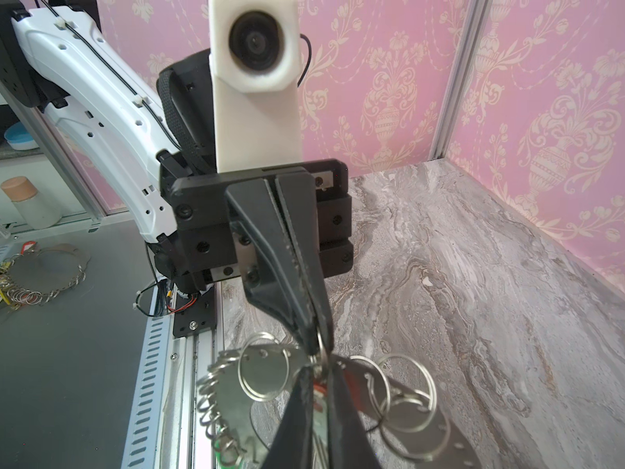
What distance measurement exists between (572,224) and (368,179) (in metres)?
0.469

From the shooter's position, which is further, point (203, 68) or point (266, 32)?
point (203, 68)

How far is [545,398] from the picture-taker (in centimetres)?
37.0

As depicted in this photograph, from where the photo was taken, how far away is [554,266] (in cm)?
52.6

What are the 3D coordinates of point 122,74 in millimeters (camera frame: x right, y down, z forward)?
(-200, -158, 279)

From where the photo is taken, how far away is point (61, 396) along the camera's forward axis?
1.325 feet

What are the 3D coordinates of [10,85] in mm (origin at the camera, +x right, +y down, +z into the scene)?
(-311, -144, 276)

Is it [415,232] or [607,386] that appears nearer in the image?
[607,386]

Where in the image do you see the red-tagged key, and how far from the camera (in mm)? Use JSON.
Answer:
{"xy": [320, 393], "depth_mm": 82}

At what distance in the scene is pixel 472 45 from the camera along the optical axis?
0.683m

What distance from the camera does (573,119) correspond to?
0.513m

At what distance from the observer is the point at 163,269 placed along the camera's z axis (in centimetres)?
41.6

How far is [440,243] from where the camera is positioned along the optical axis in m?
0.583

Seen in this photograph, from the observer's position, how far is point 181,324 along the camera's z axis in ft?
1.533

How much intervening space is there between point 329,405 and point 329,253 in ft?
0.331

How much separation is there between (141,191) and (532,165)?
801 mm

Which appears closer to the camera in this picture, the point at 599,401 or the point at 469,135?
the point at 599,401

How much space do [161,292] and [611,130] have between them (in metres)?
0.886
